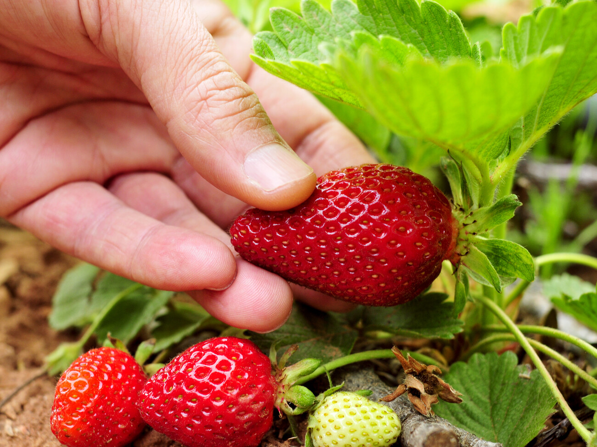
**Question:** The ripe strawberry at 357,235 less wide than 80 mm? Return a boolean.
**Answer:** true

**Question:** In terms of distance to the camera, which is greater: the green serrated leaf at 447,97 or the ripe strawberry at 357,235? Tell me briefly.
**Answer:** The ripe strawberry, by depth.

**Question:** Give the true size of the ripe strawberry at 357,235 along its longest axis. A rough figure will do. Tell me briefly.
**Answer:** Roughly 54 mm.

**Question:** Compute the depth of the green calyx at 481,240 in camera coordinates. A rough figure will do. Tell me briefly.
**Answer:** About 157 mm.

